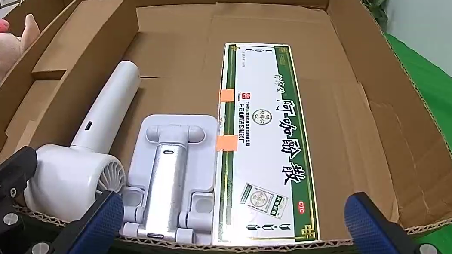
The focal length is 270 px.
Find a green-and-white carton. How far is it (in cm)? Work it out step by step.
Location: (265, 135)
Opposite edges: (217, 143), (308, 145)
Span in the image = √((308 - 217)² + (145 - 143)²) = 91 px
Physical span ≈ 5.9 cm
Distance = focal length × physical span / span in the image = 270 × 5.9 / 91 = 17.5 cm
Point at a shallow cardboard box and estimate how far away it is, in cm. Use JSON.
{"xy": [424, 118], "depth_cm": 15.3}
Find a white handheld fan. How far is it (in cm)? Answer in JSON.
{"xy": [93, 143], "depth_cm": 16.6}
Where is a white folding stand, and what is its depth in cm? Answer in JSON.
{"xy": [170, 161], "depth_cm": 17.6}
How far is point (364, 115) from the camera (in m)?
0.229
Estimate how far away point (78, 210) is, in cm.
12.4
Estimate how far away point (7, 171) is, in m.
0.100
